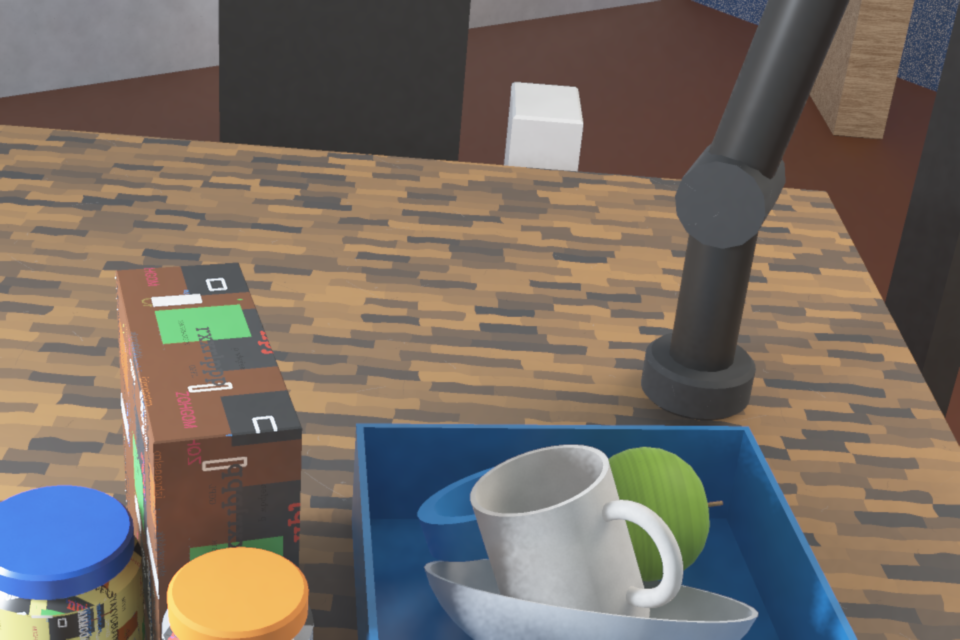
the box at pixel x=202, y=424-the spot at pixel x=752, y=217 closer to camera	The box at pixel x=202, y=424
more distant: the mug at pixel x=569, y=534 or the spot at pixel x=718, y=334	The spot at pixel x=718, y=334
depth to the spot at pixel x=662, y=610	0.847 metres
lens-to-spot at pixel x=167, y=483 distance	0.643 metres
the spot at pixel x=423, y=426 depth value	0.899 metres
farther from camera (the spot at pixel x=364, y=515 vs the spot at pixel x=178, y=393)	The spot at pixel x=364, y=515
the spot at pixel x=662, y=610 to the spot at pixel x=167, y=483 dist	0.341 metres
